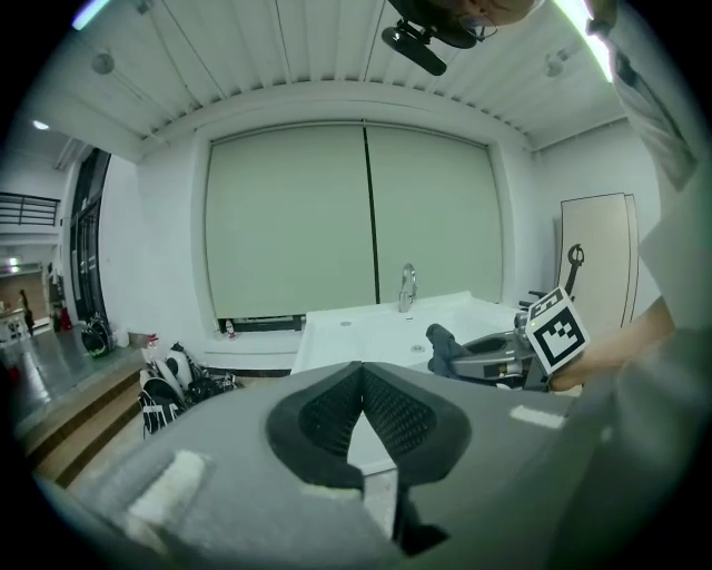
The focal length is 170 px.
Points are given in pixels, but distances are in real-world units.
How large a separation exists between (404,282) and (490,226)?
1734 mm

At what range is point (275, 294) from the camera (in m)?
1.456

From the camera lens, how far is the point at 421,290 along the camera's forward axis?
1.597 metres

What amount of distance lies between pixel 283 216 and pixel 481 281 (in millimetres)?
2194

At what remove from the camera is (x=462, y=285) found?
5.404ft

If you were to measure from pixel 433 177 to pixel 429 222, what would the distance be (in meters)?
0.493

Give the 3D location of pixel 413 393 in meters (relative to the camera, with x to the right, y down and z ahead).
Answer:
(0.027, 0.052, 0.067)

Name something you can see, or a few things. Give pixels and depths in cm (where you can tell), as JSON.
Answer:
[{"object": "tall pale cabinet", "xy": [596, 255]}, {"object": "sink", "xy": [368, 324], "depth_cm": 74.7}, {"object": "cloth", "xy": [441, 344], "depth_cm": 23.9}]

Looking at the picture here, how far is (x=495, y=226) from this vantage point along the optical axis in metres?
1.627

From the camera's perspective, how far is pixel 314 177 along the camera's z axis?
4.480 ft

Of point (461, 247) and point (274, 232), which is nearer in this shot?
point (274, 232)

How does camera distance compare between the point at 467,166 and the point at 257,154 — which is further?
the point at 467,166

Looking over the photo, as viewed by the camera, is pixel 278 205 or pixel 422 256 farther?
pixel 422 256

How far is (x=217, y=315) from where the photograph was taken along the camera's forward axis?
1.414 meters

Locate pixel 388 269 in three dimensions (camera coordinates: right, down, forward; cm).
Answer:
(30.7, -10.7, 154.1)

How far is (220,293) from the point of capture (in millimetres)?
1392

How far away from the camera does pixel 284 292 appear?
4.798ft

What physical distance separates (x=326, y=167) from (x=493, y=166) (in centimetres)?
206.4
